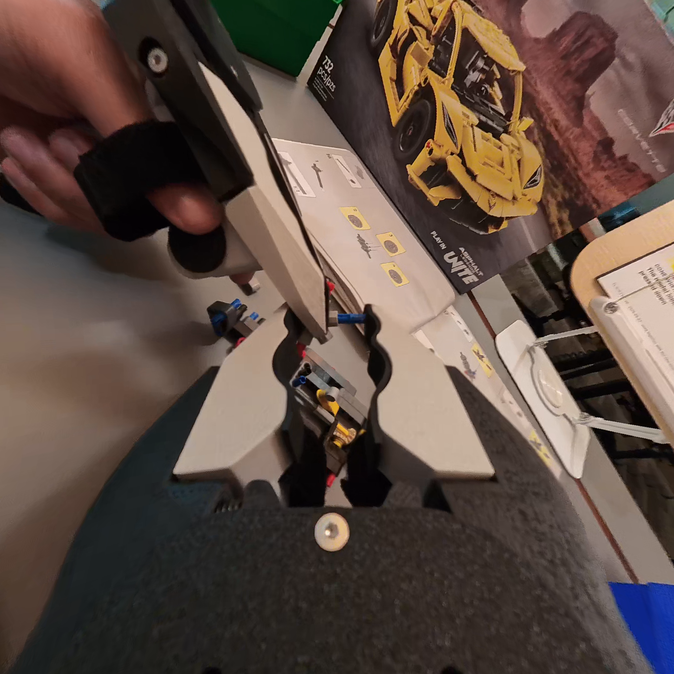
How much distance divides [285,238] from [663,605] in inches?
17.97

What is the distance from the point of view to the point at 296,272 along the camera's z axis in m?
0.112

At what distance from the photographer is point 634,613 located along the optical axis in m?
0.269

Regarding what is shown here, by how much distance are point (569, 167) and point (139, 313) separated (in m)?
0.421

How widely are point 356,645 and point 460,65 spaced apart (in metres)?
0.455

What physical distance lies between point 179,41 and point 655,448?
1.661 metres

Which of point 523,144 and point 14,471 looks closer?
point 14,471

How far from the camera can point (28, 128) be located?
11.3cm

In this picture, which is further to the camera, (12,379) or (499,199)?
(499,199)

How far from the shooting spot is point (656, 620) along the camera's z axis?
0.256 metres

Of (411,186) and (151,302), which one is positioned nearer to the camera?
(151,302)

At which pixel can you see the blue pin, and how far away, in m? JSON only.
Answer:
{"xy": [348, 318], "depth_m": 0.131}

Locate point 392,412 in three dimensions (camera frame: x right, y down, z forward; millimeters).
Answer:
(15, 21, 77)

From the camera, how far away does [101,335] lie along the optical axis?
153 mm

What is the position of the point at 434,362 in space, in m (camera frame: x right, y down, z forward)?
(0.033, 0.009, 0.095)

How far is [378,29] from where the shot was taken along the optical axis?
13.19 inches

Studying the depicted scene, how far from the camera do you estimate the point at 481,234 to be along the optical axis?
37.1cm

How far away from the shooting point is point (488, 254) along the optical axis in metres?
0.378
